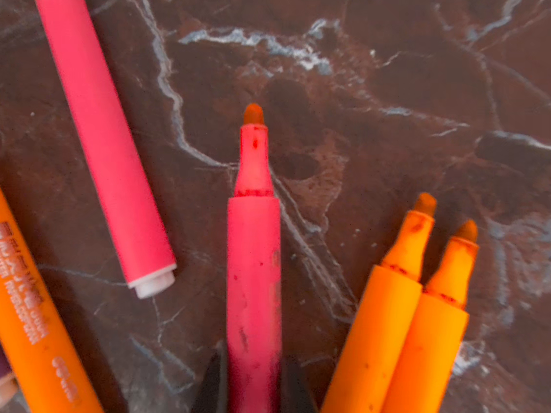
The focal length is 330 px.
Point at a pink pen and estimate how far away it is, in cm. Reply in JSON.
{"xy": [98, 124], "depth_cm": 10.4}
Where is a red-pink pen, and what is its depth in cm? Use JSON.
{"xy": [253, 277], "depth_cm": 8.5}
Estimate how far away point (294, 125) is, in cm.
11.6
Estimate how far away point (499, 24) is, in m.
0.121
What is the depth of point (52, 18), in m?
0.107
